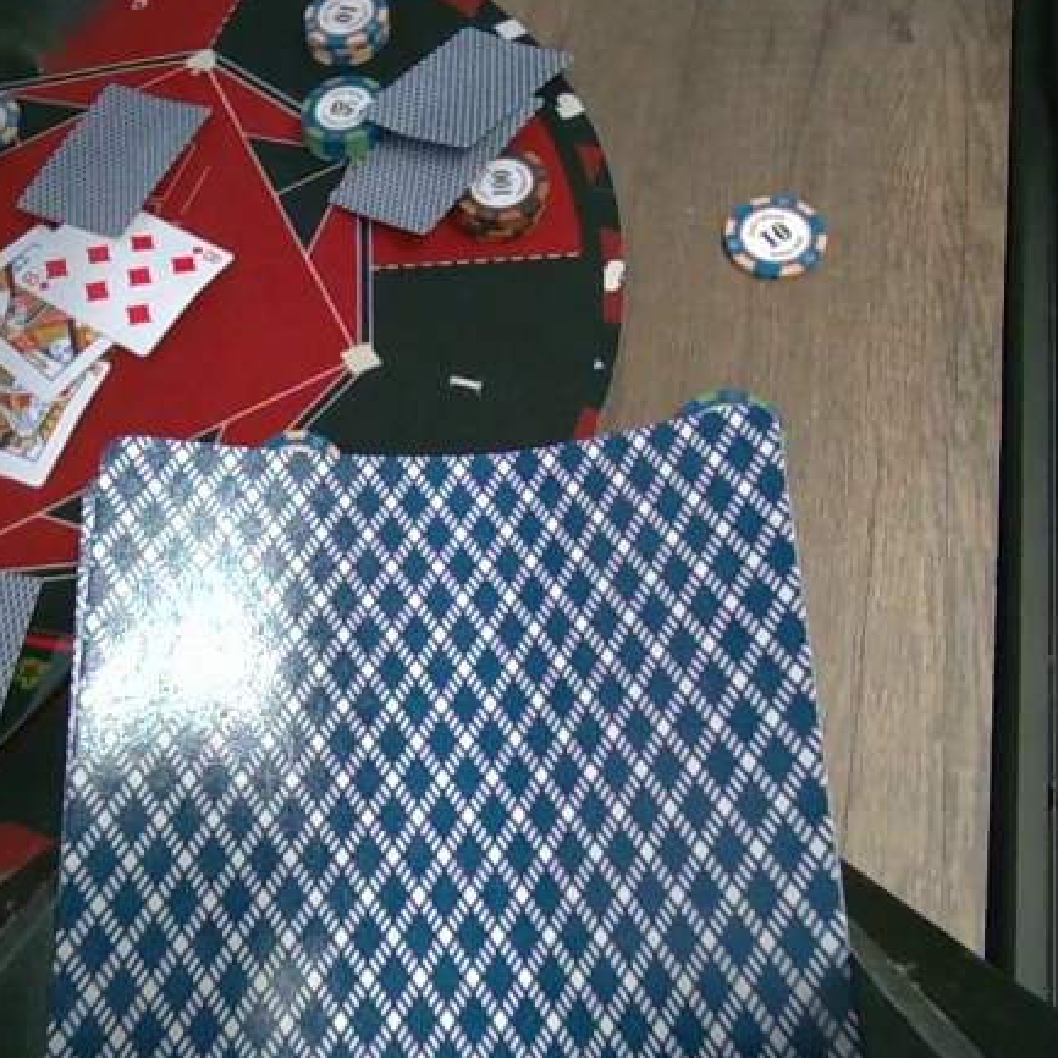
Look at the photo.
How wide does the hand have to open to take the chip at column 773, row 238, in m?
Approximately 0.040 m
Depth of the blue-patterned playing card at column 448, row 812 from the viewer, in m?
Approximately 0.073 m
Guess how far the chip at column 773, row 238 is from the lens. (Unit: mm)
Approximately 387 mm
